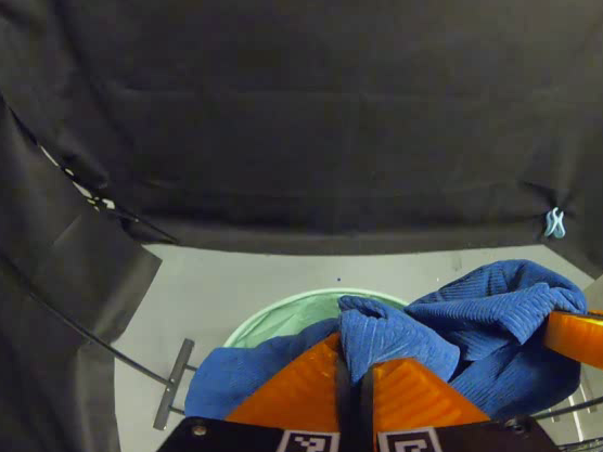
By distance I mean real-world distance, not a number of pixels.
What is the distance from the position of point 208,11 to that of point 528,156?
2.868 ft

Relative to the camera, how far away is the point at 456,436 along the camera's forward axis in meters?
0.070

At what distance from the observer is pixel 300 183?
2.828 feet

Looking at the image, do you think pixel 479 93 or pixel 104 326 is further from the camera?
pixel 104 326

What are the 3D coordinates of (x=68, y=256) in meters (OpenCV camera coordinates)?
(-0.614, 0.112, 0.757)

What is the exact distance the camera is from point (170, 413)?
2.526 ft

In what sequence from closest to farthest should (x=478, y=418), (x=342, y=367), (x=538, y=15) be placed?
(x=478, y=418) < (x=342, y=367) < (x=538, y=15)

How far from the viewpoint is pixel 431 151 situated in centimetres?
78.3

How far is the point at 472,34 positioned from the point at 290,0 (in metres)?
0.364

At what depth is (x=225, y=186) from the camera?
2.840 ft

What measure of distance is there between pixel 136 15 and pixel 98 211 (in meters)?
0.586

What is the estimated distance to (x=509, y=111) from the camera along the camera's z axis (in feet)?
2.184

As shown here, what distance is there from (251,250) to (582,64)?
1107 mm

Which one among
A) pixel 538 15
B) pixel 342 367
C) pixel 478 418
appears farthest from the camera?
pixel 538 15

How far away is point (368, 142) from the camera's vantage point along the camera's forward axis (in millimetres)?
758

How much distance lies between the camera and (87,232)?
2.651 feet

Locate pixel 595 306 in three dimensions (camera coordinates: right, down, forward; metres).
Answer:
(0.510, 0.190, 0.440)

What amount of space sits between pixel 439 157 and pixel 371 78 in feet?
1.022

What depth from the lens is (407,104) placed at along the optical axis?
2.208 ft

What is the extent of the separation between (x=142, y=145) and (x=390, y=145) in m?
0.592

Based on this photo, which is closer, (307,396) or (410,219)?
(307,396)

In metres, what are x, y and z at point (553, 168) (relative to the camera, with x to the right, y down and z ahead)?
(0.730, -0.171, 0.802)

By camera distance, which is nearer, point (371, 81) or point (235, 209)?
point (371, 81)
